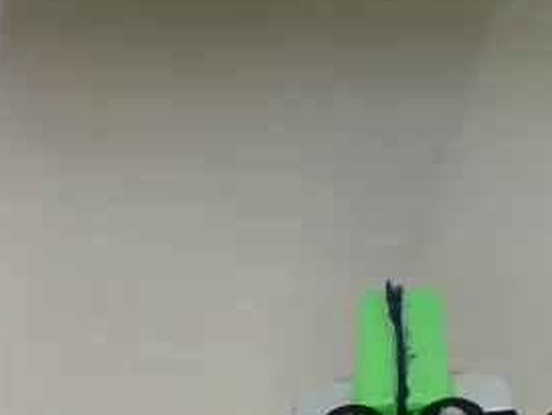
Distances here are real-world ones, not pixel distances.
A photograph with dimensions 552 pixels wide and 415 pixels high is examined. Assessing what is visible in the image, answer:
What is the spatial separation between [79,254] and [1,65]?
0.114 meters

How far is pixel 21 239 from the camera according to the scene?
39.5 cm

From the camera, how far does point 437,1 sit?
34.0cm

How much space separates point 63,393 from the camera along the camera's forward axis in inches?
15.64

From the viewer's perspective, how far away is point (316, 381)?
36.8cm

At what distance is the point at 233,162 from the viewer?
36.7cm

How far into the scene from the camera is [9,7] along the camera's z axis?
0.385 metres

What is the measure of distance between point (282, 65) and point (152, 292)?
0.135 metres

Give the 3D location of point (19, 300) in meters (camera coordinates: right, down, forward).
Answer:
(-0.146, 0.055, 0.398)

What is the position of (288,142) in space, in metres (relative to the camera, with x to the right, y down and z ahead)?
(0.006, -0.032, 0.361)

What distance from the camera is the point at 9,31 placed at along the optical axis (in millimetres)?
386

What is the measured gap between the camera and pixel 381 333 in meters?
0.136

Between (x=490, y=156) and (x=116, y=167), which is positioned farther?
(x=116, y=167)

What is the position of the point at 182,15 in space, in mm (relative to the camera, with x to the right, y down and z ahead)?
(-49, -98, 366)

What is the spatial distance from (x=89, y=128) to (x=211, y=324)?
121 millimetres

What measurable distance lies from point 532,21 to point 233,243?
0.185 m

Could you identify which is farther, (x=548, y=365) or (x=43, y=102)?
(x=43, y=102)

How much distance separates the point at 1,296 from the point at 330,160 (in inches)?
8.04

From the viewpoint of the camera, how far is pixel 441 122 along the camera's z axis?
345mm

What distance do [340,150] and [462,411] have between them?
0.255 m
